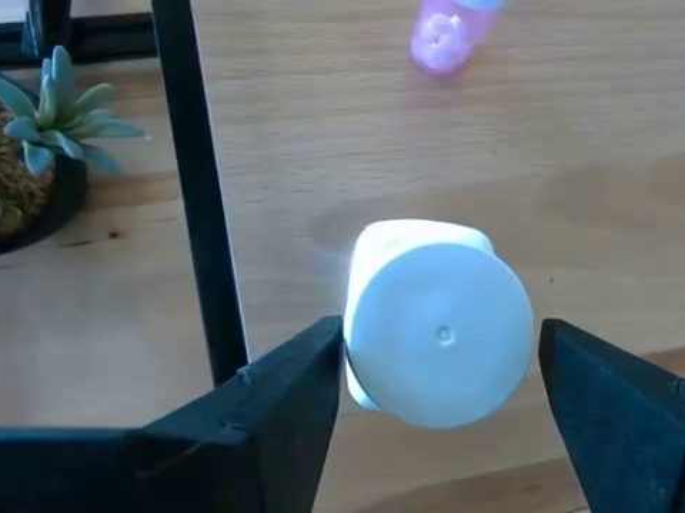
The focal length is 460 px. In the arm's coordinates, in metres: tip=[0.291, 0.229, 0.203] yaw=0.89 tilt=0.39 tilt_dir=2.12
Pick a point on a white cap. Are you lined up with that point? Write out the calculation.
White cap: pixel (438, 308)
Spot straight below the gripper: (451, 341)
Gap right in the image ~ -0.006 m
Gap up in the image ~ 0.008 m
Image right, in the arm's axes = (cos(yaw), sin(yaw)) = (cos(0.89), sin(0.89)) = (0.629, 0.777)
Image up, in the arm's axes = (-sin(yaw), cos(yaw)) = (-0.777, 0.629)
Move = gap right * image right + gap up * image up = -0.006 * (0.629, 0.777) + 0.008 * (-0.777, 0.629) = (-0.010, 0.000) m
Goal = tip + move = (0.291, 0.229) + (-0.010, 0.000) = (0.281, 0.229) m
Distance to move = sqrt((-0.010)**2 + 0.000**2) = 0.010 m
Lined up (within 0.02 m)? 0.010 < 0.02, so yes
